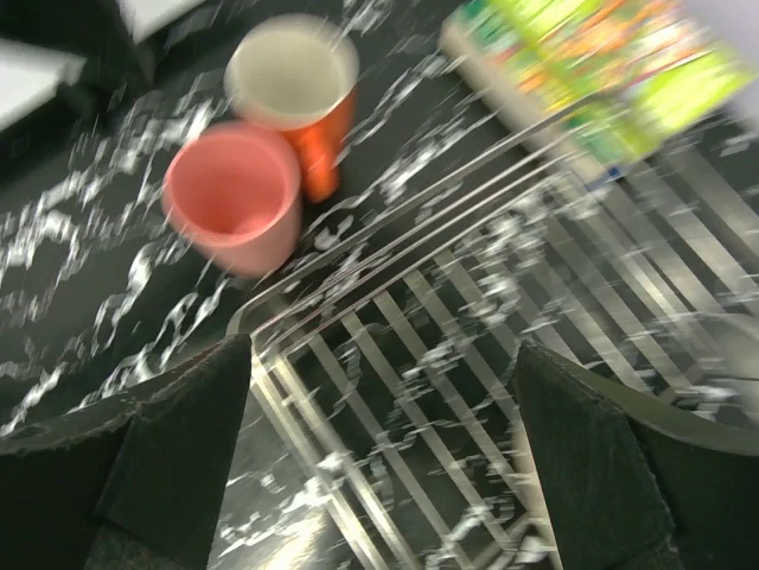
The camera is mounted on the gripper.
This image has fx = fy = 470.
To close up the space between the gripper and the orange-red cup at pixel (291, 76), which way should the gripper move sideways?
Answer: left
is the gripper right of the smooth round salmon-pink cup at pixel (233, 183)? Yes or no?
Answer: yes
